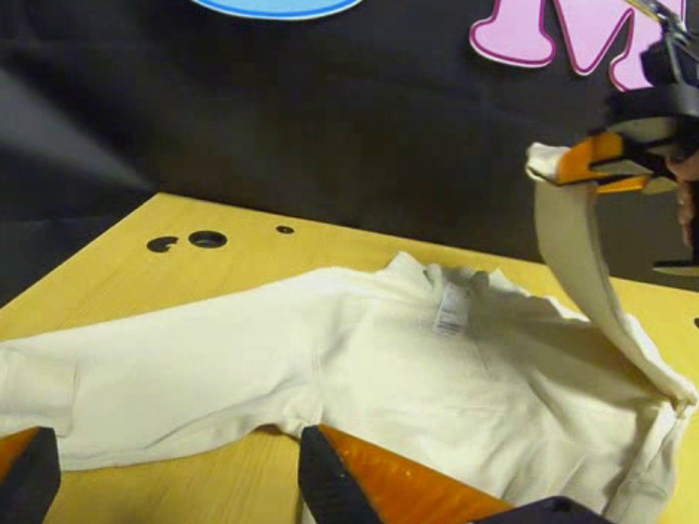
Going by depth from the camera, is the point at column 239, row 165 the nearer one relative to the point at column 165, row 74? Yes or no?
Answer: No.
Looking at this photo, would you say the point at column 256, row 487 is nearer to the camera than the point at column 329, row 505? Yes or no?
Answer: No.
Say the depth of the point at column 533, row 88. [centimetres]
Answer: 54.1 cm.
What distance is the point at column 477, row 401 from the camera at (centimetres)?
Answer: 40.5 cm.
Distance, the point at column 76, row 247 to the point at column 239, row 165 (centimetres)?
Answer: 33.2 cm.
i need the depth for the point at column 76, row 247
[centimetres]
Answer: 70.2 cm.
